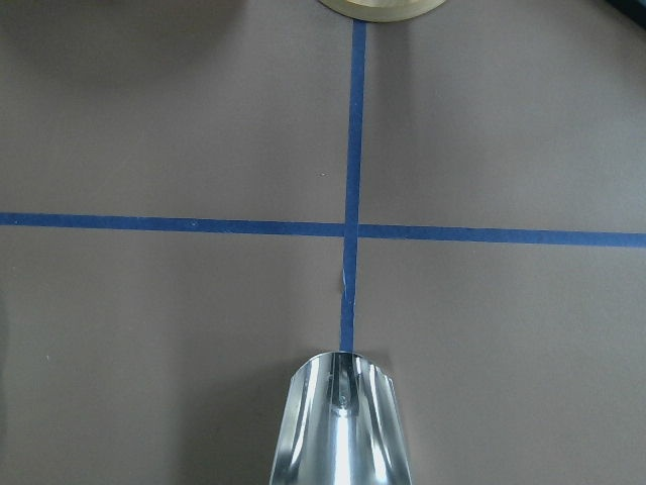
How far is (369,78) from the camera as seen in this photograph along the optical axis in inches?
13.80

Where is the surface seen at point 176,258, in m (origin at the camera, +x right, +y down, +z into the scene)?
(-0.112, 0.013, 0.353)

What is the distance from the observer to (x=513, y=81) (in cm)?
34.6

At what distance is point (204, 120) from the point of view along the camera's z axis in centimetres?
35.5

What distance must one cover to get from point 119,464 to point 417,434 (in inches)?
8.79

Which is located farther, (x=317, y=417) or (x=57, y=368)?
(x=57, y=368)

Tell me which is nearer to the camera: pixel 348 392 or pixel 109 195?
pixel 348 392

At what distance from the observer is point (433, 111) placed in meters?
0.35

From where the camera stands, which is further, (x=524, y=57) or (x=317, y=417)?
(x=524, y=57)

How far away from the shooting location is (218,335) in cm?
35.0

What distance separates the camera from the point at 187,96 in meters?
0.36

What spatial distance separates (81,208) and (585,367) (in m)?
0.39

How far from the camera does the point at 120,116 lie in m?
0.36

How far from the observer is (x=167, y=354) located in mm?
351

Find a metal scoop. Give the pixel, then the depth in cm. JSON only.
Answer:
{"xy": [342, 418], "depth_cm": 32.5}

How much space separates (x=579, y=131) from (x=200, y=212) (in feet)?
0.94

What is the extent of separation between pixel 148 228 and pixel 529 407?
0.31 m

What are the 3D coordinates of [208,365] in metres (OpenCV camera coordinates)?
(-0.087, 0.093, 0.349)
